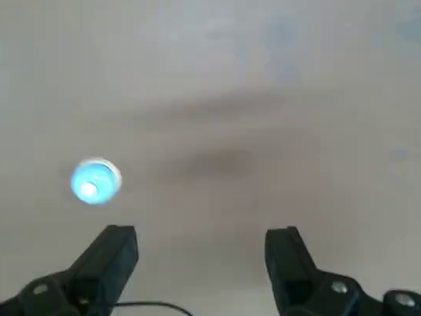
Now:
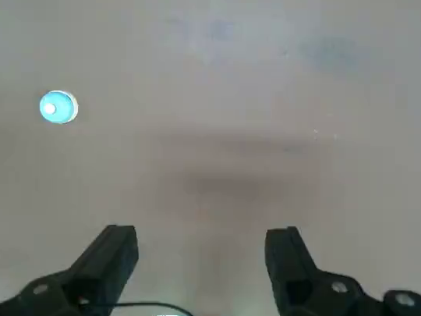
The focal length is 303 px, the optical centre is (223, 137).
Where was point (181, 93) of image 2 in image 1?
[249, 122]
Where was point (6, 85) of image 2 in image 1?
[20, 170]
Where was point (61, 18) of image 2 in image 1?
[69, 66]
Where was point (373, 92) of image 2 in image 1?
out of view
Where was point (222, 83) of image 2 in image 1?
[299, 97]
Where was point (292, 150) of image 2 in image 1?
[401, 156]
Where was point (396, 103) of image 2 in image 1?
out of view
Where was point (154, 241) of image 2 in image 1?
[251, 305]
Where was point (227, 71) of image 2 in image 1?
[302, 79]
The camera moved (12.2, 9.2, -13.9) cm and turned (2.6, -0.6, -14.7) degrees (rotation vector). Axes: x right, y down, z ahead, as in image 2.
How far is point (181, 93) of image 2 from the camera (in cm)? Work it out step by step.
Same point in image 1: (249, 122)
Lens distortion: small
Without the rotation = (249, 122) rotated by (-2.6, 0.6, 14.7) degrees = (253, 143)
Parallax in x = 253 - 181 = 72 px
Pixels from centre = 253 - 223 = 30 px
Depth = (focal length * move right - pixels from centre * move ahead) / parallax = (303 * 12.2 - 30 * (-13.9)) / 72 = (3696.6 - (-417)) / 72 = 4113.6 / 72 = 57.1 cm
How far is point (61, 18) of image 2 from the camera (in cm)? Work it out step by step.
Same point in image 1: (69, 66)
Lens distortion: small
Without the rotation = (69, 66) rotated by (-2.6, 0.6, 14.7) degrees = (96, 45)
Parallax in x = 96 - 61 = 35 px
Pixels from centre = 96 - 223 = -127 px
Depth = (focal length * move right - pixels from centre * move ahead) / parallax = (303 * 12.2 - (-127) * (-13.9)) / 35 = (3696.6 - 1765.3) / 35 = 1931.3 / 35 = 55.2 cm
